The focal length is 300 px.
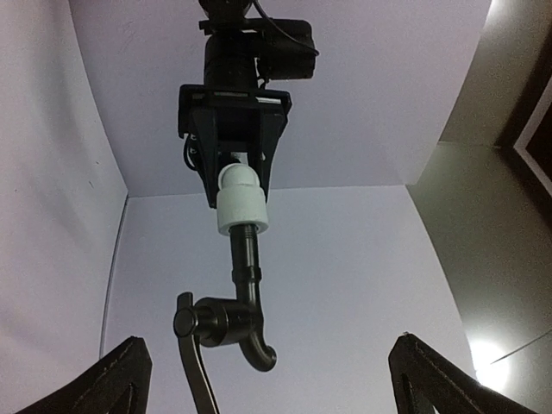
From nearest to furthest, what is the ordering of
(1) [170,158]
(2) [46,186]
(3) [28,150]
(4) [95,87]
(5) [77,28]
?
(3) [28,150]
(2) [46,186]
(5) [77,28]
(4) [95,87]
(1) [170,158]

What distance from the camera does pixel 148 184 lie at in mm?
840

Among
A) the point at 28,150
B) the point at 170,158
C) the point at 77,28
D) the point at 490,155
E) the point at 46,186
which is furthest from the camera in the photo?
the point at 490,155

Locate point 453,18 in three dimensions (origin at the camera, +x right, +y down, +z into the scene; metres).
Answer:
(0.438, -0.451, 0.516)

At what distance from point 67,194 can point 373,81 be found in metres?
0.733

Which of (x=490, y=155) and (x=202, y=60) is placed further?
(x=490, y=155)

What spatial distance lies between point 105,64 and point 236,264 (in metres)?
0.602

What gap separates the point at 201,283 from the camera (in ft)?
2.339

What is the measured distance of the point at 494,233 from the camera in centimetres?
89.4

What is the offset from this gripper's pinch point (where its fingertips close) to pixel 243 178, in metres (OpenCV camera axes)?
(-0.022, -0.073, 0.126)

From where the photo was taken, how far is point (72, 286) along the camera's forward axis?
0.467 metres

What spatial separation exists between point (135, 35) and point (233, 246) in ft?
1.823

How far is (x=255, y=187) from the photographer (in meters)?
0.216

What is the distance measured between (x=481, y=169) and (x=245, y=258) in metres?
1.394

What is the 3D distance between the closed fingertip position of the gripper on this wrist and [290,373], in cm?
58.6

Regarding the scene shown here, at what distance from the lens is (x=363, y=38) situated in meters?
0.574

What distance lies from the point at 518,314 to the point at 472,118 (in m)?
0.921

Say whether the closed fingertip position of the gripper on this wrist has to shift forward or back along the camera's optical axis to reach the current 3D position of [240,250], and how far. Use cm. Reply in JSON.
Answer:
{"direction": "forward", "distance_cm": 10.6}

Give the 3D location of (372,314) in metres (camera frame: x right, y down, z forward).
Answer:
(0.258, 0.269, 0.688)

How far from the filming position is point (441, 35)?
0.555 m

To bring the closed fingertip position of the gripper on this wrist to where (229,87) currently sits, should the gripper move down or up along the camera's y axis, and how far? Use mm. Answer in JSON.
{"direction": "up", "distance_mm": 154}

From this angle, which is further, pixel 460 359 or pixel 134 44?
pixel 460 359

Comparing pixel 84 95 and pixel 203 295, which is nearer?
pixel 84 95

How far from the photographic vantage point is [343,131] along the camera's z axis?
79.3 cm

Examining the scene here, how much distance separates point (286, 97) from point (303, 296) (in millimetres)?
564

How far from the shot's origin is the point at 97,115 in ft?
1.989

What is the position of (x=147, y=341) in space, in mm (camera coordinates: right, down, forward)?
(-281, 310, 600)
